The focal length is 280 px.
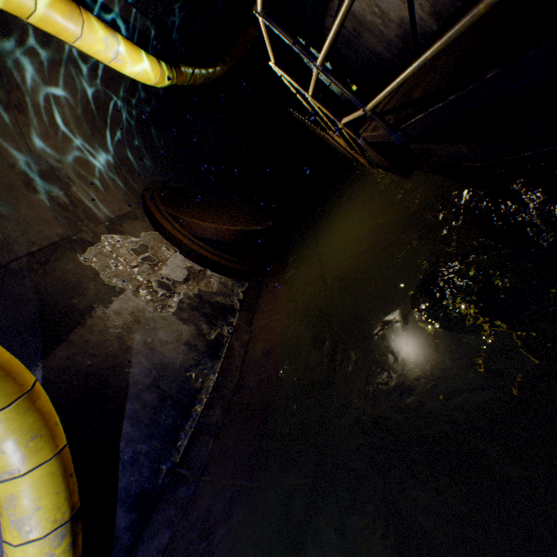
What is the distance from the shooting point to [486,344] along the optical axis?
1.62m

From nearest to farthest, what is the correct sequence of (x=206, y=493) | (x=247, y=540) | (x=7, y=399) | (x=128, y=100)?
(x=7, y=399) → (x=247, y=540) → (x=206, y=493) → (x=128, y=100)

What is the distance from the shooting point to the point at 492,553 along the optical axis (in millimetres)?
1108

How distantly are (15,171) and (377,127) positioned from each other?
162 inches

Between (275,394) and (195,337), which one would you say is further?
(195,337)

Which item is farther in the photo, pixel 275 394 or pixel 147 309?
pixel 147 309

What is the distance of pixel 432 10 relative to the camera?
3.02m

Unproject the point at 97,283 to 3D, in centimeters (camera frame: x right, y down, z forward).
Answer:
(-223, 6, 343)

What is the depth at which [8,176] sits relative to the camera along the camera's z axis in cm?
320

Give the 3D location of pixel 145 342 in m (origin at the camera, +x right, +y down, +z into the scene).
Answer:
(-1.56, 0.75, 3.27)

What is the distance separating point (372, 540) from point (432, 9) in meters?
4.71

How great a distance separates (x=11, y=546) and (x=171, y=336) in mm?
2049

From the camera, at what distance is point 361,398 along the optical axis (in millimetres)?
2209

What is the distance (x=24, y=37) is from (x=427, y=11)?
4.66m

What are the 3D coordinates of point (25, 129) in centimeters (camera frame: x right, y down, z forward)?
(-316, -187, 348)

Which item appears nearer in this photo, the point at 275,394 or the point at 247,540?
the point at 247,540

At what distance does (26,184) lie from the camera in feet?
11.1

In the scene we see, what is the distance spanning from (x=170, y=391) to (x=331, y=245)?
3.45 m

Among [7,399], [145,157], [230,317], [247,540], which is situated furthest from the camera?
[145,157]

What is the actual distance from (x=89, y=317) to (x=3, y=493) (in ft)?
5.34

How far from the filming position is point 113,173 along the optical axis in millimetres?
4938

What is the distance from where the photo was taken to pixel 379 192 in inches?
180

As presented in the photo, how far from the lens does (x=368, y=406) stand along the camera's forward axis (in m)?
2.10
